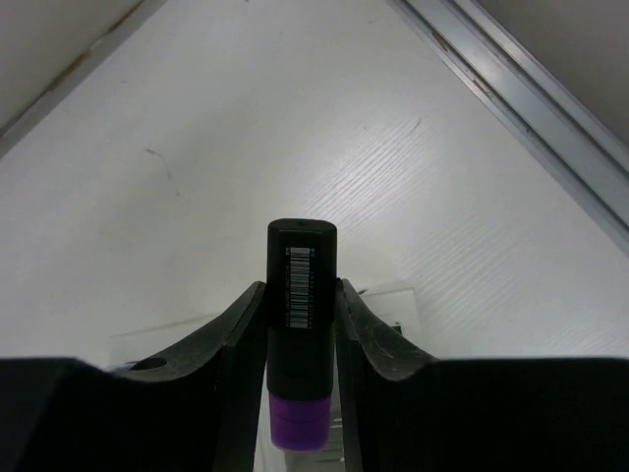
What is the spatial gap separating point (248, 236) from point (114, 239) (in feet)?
0.46

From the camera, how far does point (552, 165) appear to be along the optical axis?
0.31 metres

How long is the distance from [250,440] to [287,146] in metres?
0.29

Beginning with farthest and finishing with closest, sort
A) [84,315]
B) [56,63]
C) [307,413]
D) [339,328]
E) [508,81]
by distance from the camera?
[56,63]
[84,315]
[508,81]
[307,413]
[339,328]

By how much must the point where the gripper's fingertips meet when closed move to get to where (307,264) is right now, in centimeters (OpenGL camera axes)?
(0.2, 1.1, 1.4)

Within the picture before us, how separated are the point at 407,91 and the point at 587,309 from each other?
0.23 meters

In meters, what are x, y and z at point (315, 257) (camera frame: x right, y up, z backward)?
(0.000, -0.006, -0.135)

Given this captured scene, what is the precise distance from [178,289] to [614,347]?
36.5 centimetres

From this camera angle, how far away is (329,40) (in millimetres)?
352

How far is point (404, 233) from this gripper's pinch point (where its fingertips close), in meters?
0.20

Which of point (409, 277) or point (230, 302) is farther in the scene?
point (230, 302)

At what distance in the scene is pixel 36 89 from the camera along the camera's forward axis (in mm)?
421

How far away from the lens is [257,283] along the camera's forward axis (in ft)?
0.46

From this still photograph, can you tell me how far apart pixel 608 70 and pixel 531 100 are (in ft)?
0.17

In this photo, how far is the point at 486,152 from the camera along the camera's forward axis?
0.32 m

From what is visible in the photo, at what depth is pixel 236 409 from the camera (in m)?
0.08

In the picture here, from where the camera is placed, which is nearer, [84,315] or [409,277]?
[409,277]

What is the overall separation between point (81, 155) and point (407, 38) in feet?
1.12

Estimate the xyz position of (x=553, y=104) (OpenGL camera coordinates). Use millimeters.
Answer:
(197, 111, -319)

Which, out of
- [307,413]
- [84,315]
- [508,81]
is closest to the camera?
[307,413]

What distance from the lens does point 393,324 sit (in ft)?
0.66

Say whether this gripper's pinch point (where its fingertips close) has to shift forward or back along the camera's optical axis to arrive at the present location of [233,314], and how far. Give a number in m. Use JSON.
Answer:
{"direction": "back", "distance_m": 0.042}

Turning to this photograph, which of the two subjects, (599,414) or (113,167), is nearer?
(599,414)

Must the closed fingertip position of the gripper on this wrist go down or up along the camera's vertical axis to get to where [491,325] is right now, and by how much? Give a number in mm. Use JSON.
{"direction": "down", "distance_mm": 50}

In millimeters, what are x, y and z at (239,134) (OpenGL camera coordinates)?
(-72, 98, -363)

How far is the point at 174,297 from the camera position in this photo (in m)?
0.36

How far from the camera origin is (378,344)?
8.5 cm
